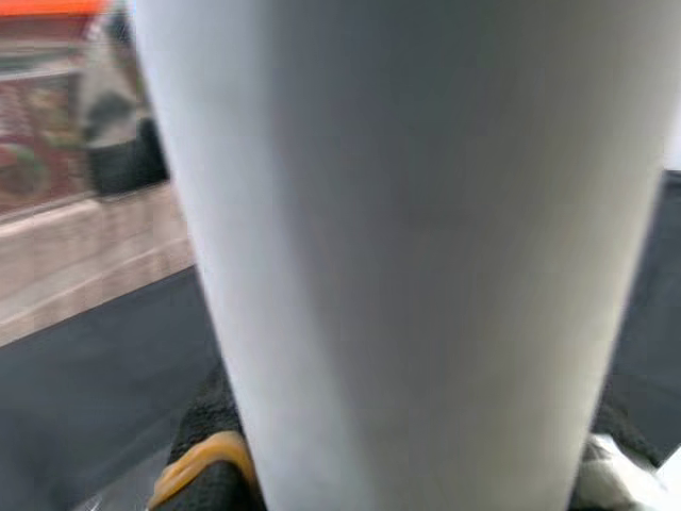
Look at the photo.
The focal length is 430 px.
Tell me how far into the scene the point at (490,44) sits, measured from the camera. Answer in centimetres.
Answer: 3.7 centimeters
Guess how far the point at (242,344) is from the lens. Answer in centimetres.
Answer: 5.8 centimeters
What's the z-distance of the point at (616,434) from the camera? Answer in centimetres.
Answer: 6.7 centimeters
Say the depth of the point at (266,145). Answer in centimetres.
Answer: 4.4 centimeters
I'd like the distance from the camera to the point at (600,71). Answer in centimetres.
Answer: 3.9 centimeters
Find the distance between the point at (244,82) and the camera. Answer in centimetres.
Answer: 4.2 centimeters
